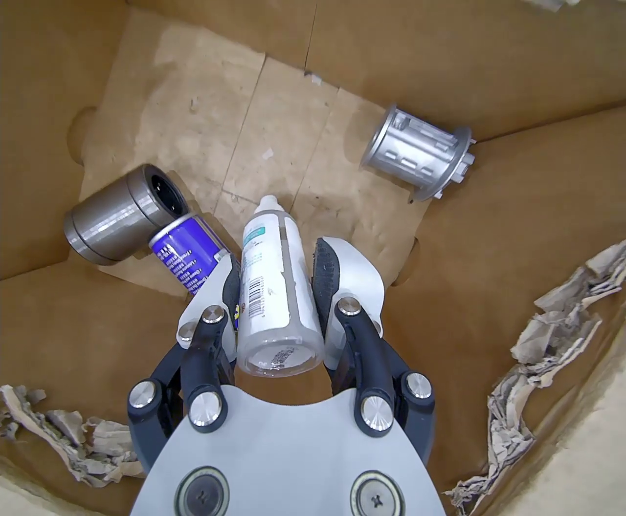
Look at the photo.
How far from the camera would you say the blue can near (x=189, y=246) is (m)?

Maybe 0.165 metres.

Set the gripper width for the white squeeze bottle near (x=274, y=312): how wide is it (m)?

0.031 metres wide.

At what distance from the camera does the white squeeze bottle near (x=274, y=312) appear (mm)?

94 millimetres, roughly.

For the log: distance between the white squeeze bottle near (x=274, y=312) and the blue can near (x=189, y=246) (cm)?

That's roughly 10.0 centimetres.

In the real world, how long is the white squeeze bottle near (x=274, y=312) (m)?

0.094 metres end to end.

